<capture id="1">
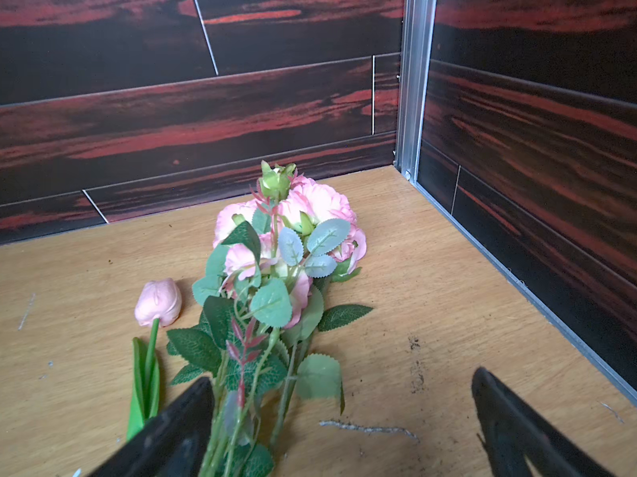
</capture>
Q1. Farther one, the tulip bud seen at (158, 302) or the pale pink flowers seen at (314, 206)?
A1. the tulip bud

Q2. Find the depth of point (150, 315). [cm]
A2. 25.7 cm

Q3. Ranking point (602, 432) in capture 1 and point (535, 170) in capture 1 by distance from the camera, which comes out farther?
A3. point (535, 170) in capture 1

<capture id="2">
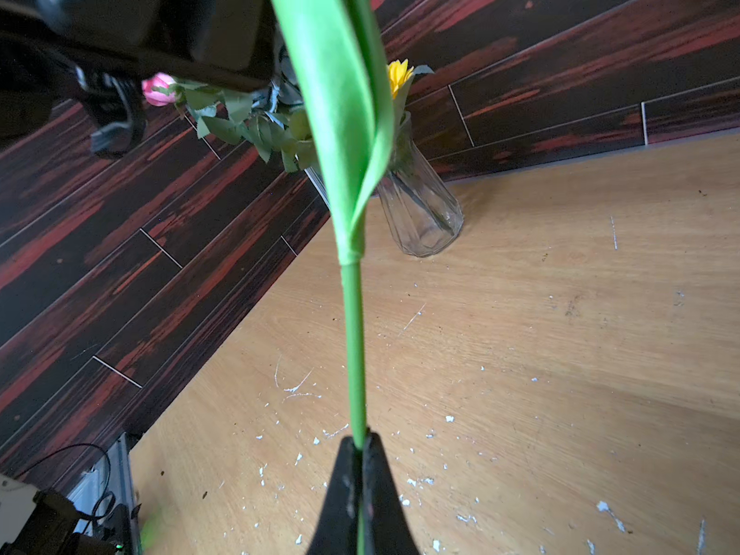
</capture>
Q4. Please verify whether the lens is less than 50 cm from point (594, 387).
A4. yes

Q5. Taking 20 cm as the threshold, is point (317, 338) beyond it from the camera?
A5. yes

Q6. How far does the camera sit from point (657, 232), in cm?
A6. 32.3 cm

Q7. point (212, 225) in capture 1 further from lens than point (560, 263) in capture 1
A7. yes

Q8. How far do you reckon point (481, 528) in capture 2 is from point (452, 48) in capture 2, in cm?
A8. 54.5 cm

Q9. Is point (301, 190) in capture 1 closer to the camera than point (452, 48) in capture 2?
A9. yes

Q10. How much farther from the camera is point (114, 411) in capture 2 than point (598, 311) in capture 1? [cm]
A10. 37.7 cm

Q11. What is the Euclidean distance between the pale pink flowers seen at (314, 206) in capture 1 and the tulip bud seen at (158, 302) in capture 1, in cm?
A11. 16.8 cm

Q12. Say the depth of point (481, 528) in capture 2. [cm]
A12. 23.4 cm

